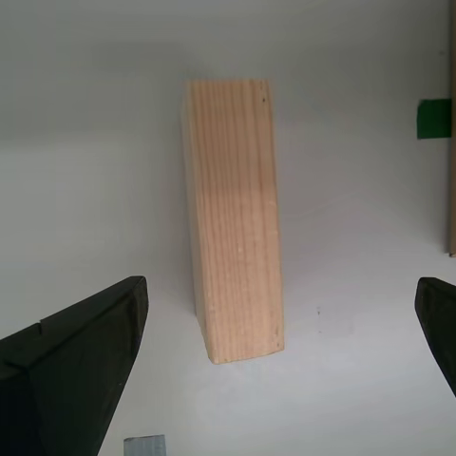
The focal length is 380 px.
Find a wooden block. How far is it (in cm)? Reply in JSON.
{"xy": [229, 137], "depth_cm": 16.0}
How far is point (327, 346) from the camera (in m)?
0.251
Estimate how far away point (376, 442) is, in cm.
26.6
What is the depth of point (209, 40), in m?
0.217
